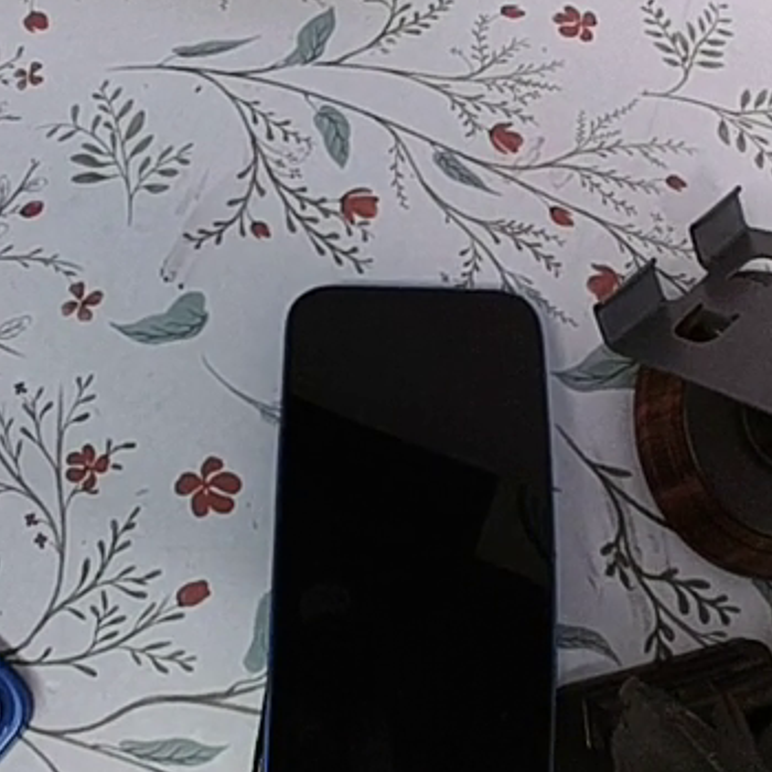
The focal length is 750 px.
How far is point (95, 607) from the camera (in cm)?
19.6
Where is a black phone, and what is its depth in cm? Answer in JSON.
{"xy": [411, 680], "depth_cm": 16.8}
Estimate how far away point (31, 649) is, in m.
0.19
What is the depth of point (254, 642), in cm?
19.1
